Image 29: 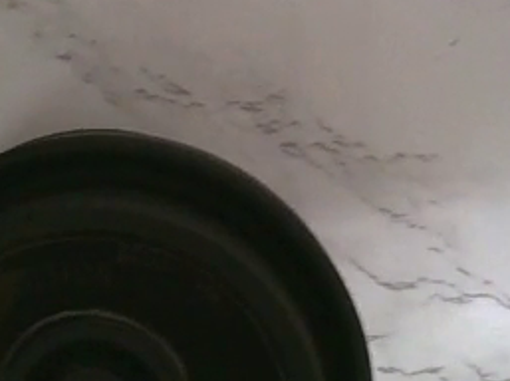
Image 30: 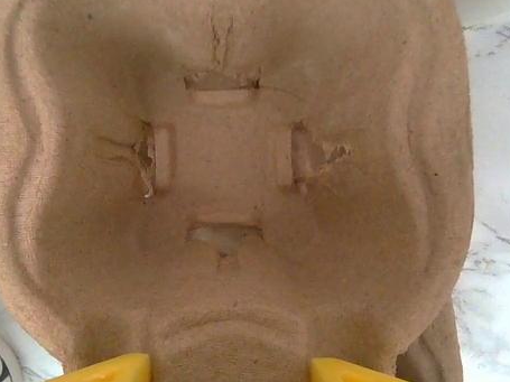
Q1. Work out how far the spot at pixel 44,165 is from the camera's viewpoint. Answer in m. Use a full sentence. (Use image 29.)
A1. Along the camera's viewing axis, the spot at pixel 44,165 is 0.123 m out.

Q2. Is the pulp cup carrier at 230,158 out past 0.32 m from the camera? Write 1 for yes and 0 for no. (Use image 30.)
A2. 0

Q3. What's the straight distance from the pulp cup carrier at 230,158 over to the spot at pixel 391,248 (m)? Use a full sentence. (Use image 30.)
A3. In the real scene, the pulp cup carrier at 230,158 and the spot at pixel 391,248 are separated by 0.059 m, point to point.

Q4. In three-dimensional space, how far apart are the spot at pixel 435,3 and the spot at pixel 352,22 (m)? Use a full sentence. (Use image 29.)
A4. The estimated distance from the spot at pixel 352,22 to the spot at pixel 435,3 is 0.019 m.

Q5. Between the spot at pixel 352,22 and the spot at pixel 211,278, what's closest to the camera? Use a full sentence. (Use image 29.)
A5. From the camera's viewpoint, the closer of the spot at pixel 352,22 and the spot at pixel 211,278 is the spot at pixel 211,278.

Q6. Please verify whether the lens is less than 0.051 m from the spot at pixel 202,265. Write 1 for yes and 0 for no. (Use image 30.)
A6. 0

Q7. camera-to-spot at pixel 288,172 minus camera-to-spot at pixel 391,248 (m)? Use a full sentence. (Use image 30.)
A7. The extra depth of the spot at pixel 288,172 over the spot at pixel 391,248 is 0.039 m.

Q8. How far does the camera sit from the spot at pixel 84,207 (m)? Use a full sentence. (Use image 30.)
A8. The range from the camera to the spot at pixel 84,207 is 0.100 m.

